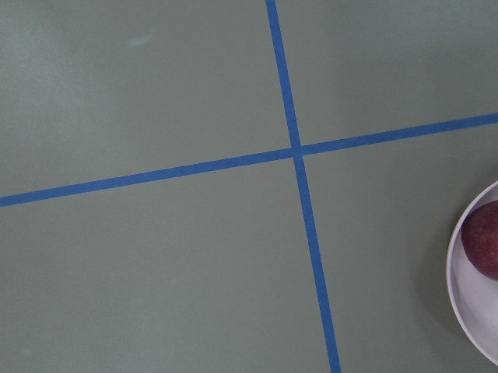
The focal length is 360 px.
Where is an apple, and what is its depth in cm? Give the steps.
Position in the image: (484, 240)
Endpoints: (479, 207), (479, 271)
Apparent size = 271 - 207 = 64 px
Real size: about 5.9 cm
Depth = focal length * real size / apparent size = 360 * 5.9 / 64 = 33.2 cm
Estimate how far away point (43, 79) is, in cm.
37.7
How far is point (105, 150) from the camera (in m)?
0.37
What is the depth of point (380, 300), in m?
0.36
